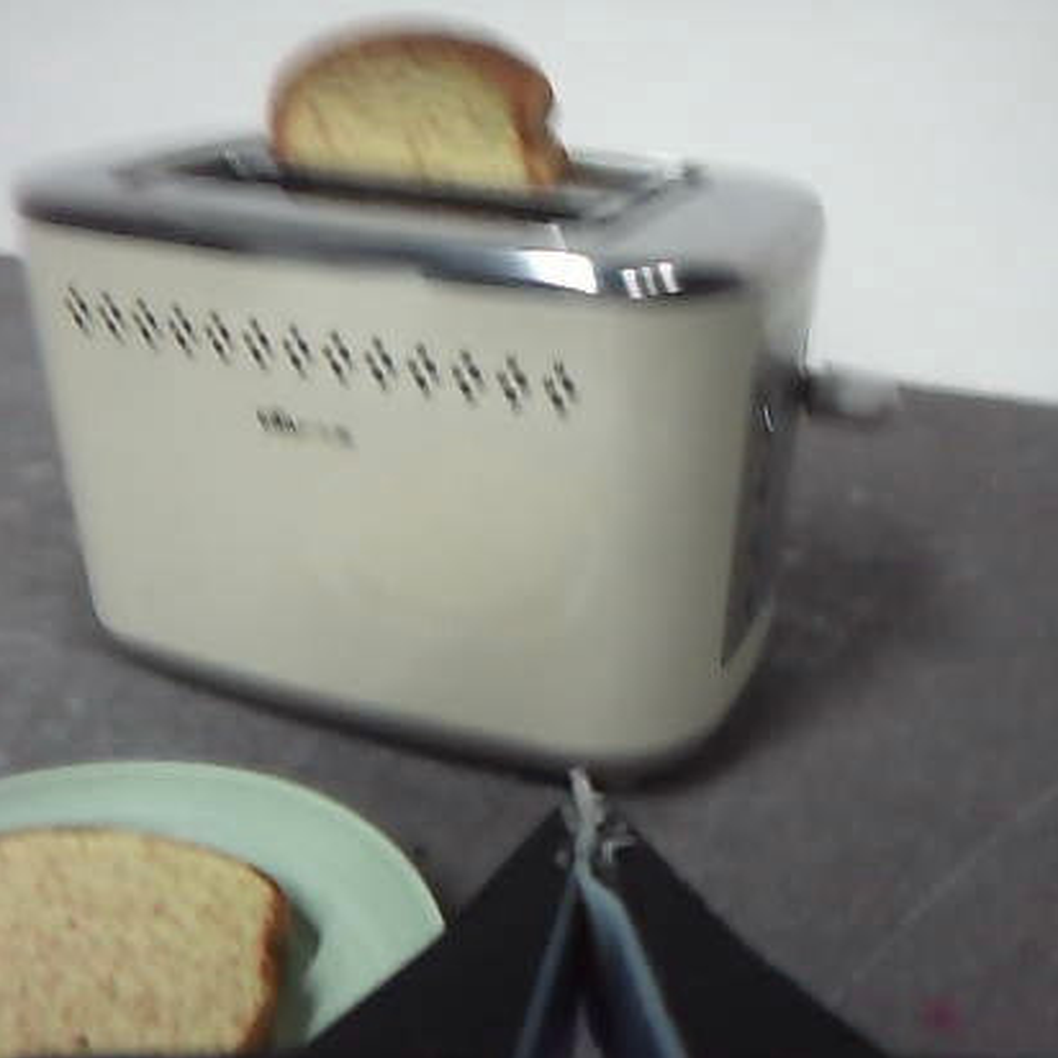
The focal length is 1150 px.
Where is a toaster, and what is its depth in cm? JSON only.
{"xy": [424, 460], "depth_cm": 33.2}
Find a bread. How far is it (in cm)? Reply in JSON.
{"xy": [396, 104], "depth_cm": 36.9}
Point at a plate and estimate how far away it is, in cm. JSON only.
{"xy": [363, 905], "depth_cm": 32.5}
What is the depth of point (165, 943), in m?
0.300
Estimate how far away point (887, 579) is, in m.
0.527
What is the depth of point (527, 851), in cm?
11.6
